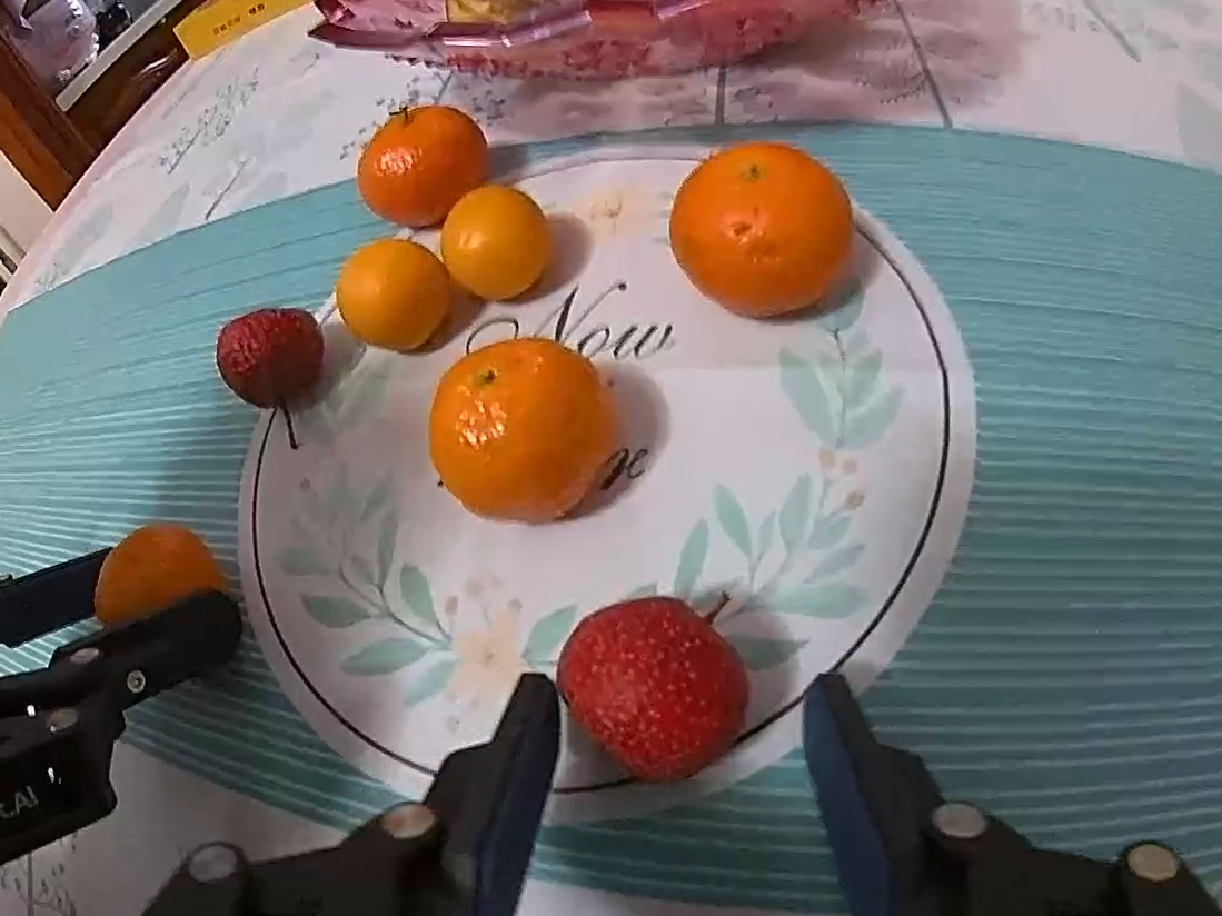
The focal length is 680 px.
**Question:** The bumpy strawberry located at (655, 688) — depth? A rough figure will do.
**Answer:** 0.11 metres

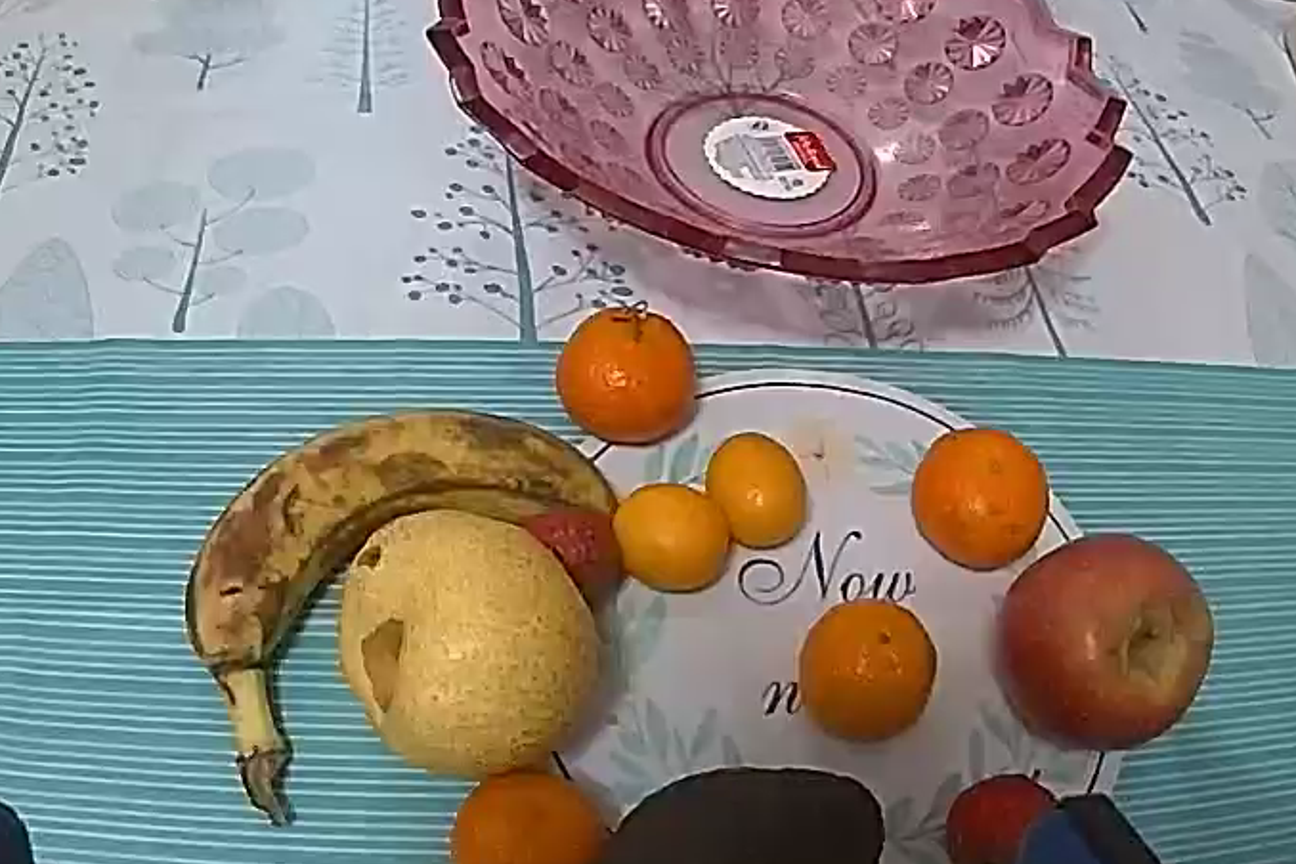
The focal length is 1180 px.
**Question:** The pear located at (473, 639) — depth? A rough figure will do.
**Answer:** 0.28 metres

